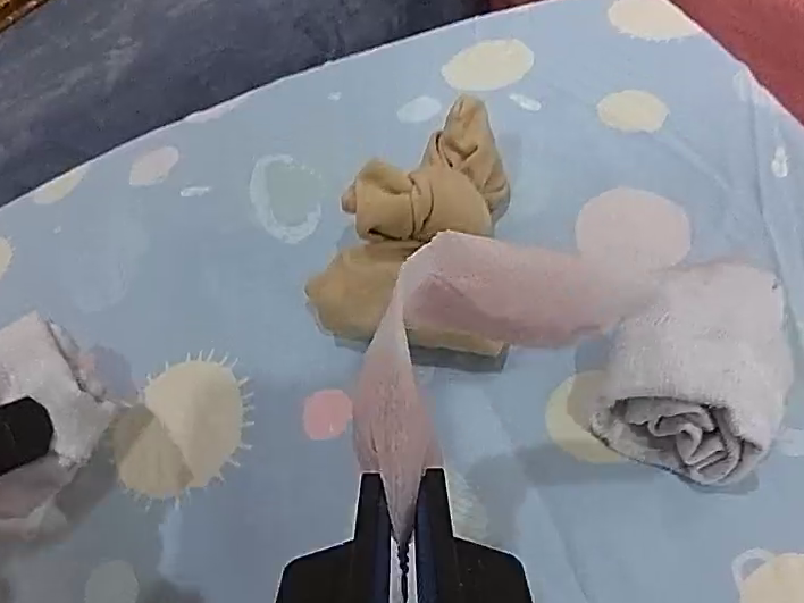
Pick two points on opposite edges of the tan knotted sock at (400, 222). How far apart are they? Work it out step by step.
Actual size ~ 9.2 cm
Endpoints: (309, 300), (494, 143)
Size in pixels = sqrt((494 - 309)**2 + (300 - 143)**2) = 243 px
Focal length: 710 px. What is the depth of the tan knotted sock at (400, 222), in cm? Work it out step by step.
Depth = focal length * actual size / size in pixels = 710 * 9.2 / 243 = 26.9 cm
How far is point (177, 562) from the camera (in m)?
0.228
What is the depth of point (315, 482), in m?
0.235
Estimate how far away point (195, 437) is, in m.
0.260
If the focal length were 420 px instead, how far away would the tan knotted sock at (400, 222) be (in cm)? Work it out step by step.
Depth = focal length * actual size / size in pixels = 420 * 9.2 / 243 = 15.9 cm
